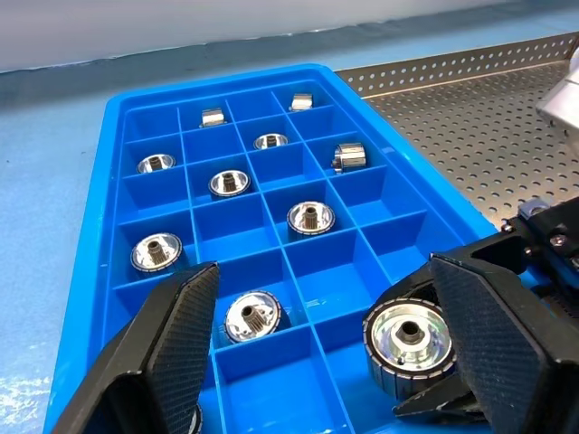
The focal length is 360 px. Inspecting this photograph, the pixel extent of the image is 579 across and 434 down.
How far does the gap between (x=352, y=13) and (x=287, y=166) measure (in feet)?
1.58

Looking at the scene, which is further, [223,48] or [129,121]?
[223,48]

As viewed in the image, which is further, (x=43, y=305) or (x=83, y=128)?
(x=83, y=128)

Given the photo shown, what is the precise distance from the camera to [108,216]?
23.1cm

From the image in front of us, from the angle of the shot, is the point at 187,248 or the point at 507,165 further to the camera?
the point at 507,165

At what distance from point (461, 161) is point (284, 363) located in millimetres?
256

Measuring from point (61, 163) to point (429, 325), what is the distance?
38.7 cm

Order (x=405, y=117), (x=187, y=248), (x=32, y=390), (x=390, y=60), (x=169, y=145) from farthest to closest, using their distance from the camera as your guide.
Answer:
(x=390, y=60) > (x=405, y=117) > (x=169, y=145) > (x=187, y=248) > (x=32, y=390)

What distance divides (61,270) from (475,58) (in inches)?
21.12

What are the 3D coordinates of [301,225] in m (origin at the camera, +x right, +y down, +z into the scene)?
(0.006, 0.004, 0.254)

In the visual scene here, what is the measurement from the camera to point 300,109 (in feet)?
1.20

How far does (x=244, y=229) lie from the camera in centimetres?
27.5

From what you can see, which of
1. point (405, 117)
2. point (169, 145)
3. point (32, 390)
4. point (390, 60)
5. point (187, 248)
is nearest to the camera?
point (32, 390)

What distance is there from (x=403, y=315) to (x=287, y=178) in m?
0.19

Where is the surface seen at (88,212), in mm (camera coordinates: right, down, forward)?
(-133, -4, 227)

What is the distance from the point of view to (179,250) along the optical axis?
24.0 centimetres

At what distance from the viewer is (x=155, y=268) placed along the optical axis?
0.23 m

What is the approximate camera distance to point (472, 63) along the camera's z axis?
47.5 cm

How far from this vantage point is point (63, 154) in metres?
0.38

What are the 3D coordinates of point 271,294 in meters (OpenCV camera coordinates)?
(-0.013, 0.046, 0.218)

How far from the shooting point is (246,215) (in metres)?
0.27

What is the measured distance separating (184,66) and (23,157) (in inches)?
10.37

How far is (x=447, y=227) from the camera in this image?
21.7 centimetres
